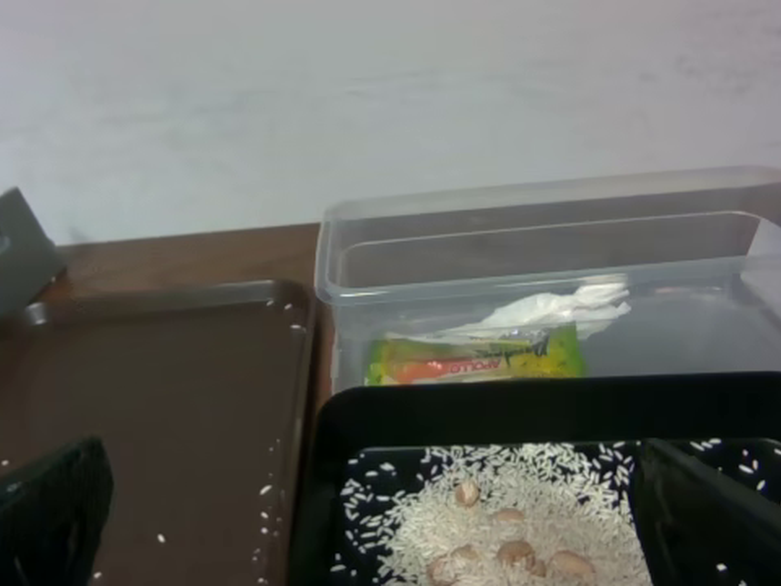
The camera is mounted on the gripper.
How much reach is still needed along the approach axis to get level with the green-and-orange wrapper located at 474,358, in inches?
8.1 in
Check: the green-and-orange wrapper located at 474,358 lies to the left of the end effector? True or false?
False
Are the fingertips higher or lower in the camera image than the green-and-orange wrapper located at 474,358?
Lower
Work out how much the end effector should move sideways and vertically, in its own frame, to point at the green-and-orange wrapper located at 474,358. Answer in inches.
2.6 in to the right, then 4.0 in down
